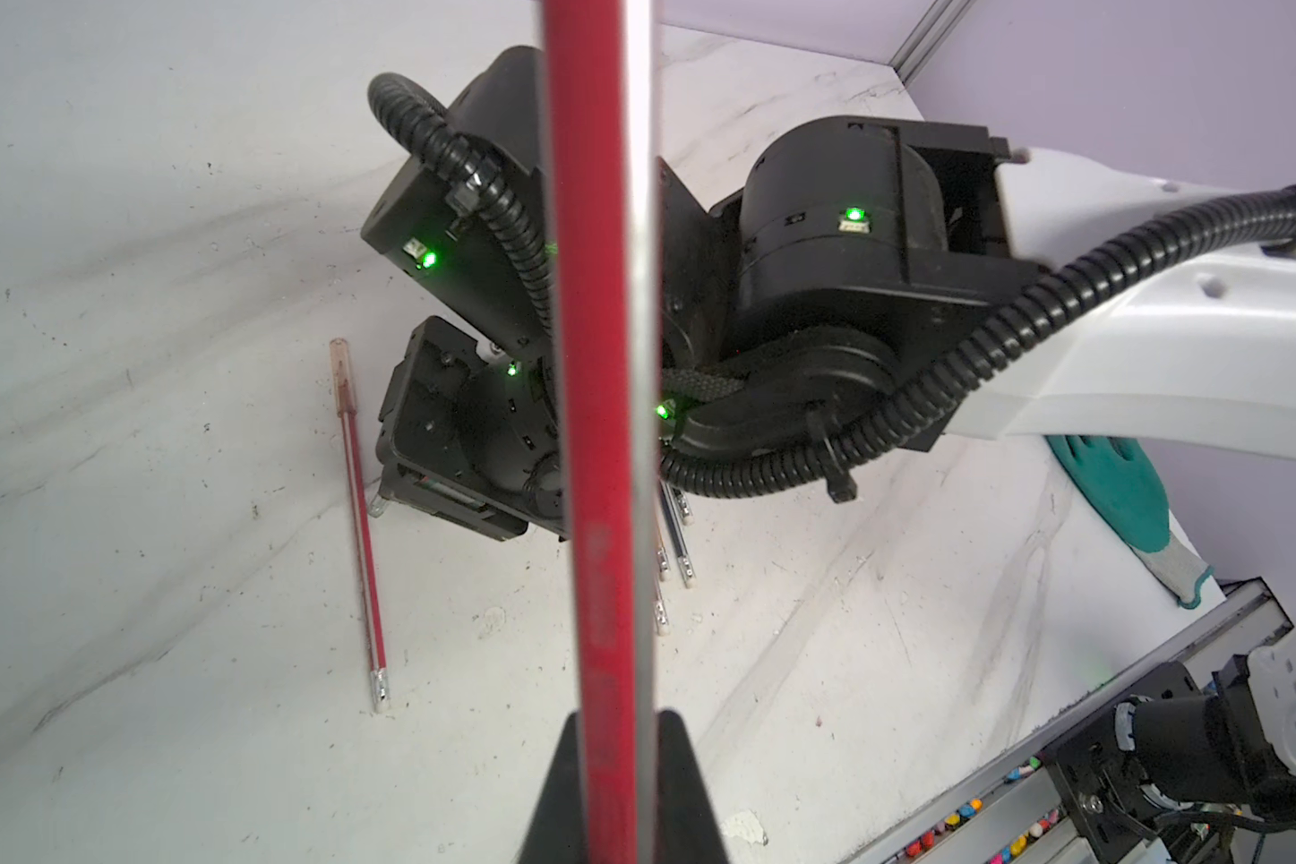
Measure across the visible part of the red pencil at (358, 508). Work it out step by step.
Physical size ≈ 20.1 cm
Opposite edges: (338, 338), (383, 709)
Size in pixels = sqrt((383 - 338)^2 + (709 - 338)^2) = 374 px
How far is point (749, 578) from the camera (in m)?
0.406
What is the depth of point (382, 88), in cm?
15.5
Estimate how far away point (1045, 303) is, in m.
0.135
